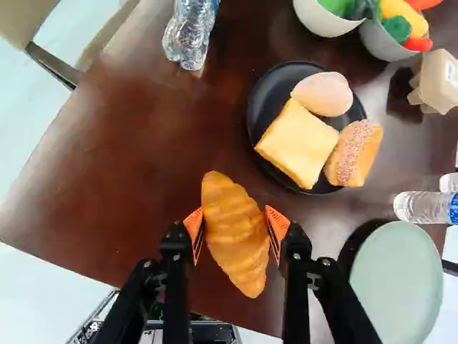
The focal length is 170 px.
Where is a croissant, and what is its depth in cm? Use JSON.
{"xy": [240, 240], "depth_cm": 15.8}
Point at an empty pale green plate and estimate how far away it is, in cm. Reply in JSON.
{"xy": [398, 280], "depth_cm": 32.6}
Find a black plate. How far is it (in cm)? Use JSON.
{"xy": [259, 115], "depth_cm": 29.8}
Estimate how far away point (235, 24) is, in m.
0.316
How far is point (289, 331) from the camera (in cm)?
8.0
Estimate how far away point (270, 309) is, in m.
0.273
